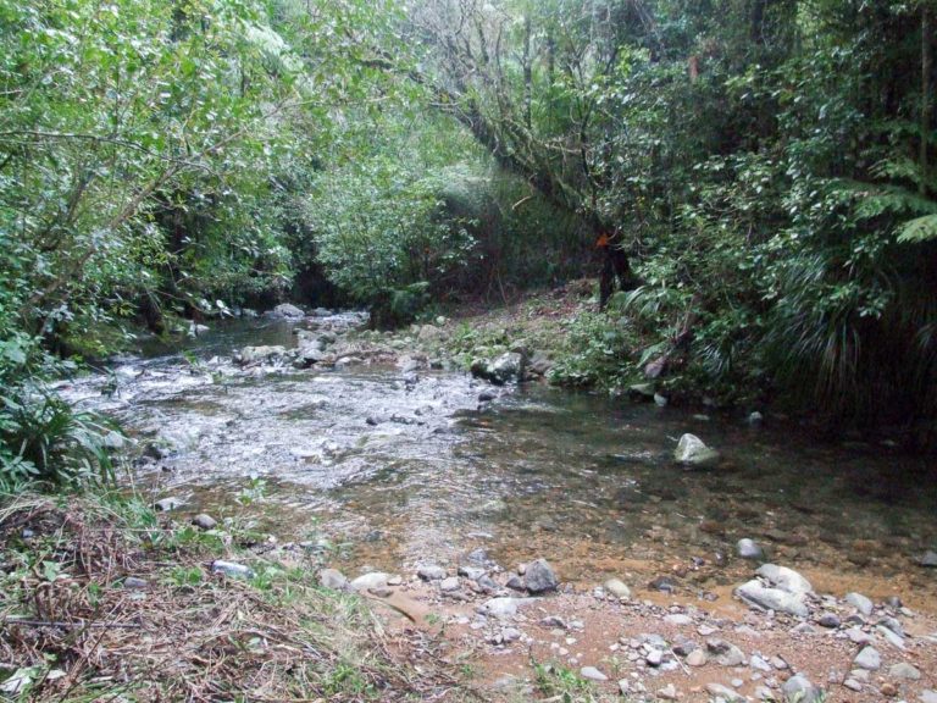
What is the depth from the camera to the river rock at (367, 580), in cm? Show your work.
Opposite edges: (350, 583), (389, 580)
Real size across the view ~ 20.0 cm
Size in the image = sqrt((389 - 350)**2 + (583 - 580)**2) = 39 px
Focal length ~ 610 px
Depth = focal length * real size / size in the image = 610 * 20.0 / 39 = 312.8 cm
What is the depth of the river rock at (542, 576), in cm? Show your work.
Opposite edges: (522, 578), (557, 578)
Real size across the view ~ 18.3 cm
Size in the image = 557 - 522 = 35 px
Depth = focal length * real size / size in the image = 610 * 18.3 / 35 = 318.9 cm
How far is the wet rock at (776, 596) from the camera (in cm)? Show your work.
Opposite edges: (737, 587), (808, 614)
Real size across the view ~ 37.3 cm
Size in the image = sqrt((808 - 737)**2 + (614 - 587)**2) = 76 px
Depth = focal length * real size / size in the image = 610 * 37.3 / 76 = 299.4 cm
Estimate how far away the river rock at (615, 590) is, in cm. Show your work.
Opposite edges: (603, 583), (630, 597)
Real size across the view ~ 15.6 cm
Size in the image = sqrt((630 - 603)**2 + (597 - 583)**2) = 30 px
Depth = focal length * real size / size in the image = 610 * 15.6 / 30 = 317.2 cm
